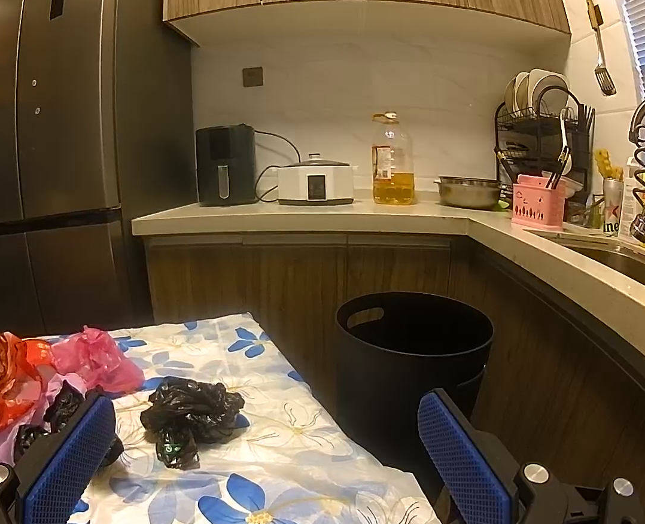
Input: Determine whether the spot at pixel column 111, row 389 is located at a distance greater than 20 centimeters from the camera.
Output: yes
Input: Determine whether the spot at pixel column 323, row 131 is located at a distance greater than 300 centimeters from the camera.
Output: no
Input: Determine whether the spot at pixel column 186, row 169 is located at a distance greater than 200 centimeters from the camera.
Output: no
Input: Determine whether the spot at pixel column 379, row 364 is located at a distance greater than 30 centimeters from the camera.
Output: yes
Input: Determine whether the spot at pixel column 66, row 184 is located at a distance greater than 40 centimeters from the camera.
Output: yes
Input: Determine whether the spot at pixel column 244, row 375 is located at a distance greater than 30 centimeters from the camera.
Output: yes
